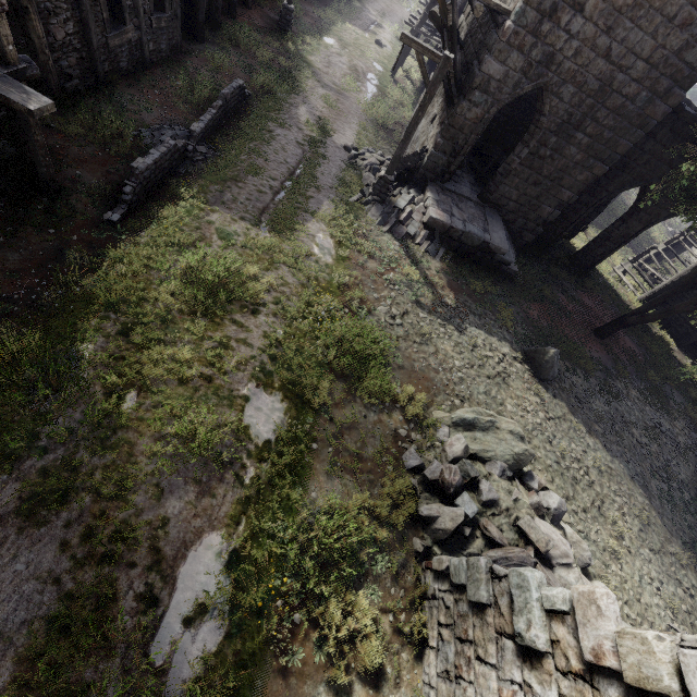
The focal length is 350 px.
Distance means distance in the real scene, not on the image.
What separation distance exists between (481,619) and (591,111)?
1440 centimetres

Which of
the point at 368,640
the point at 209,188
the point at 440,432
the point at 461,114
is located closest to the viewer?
the point at 368,640

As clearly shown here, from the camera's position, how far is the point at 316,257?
9.76 metres

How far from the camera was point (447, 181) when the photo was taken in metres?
13.7

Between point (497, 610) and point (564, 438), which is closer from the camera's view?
point (497, 610)

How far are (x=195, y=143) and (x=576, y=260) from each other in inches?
690

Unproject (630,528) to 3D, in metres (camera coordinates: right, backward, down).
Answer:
(7.25, -8.97, 4.64)

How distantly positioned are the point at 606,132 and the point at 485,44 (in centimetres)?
500

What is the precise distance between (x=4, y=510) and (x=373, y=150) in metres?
16.2

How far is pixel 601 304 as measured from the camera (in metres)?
16.8

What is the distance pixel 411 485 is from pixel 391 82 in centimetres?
2543

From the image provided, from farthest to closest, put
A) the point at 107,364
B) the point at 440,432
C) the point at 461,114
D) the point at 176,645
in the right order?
the point at 461,114, the point at 440,432, the point at 107,364, the point at 176,645

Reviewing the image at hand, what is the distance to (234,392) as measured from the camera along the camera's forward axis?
643 centimetres

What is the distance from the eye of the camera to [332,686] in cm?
467

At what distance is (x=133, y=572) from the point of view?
4.45 meters

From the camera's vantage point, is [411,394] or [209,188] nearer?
[411,394]

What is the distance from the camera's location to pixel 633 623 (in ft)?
24.0

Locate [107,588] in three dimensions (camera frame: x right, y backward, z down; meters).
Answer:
(-2.94, -4.24, 2.92)

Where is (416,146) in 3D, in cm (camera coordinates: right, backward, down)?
(288, -1475, -855)

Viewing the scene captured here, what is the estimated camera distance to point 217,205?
30.6 feet

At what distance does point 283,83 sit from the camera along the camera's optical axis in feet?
49.8

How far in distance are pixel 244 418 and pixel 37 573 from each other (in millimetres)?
3106

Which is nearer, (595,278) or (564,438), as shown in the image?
(564,438)
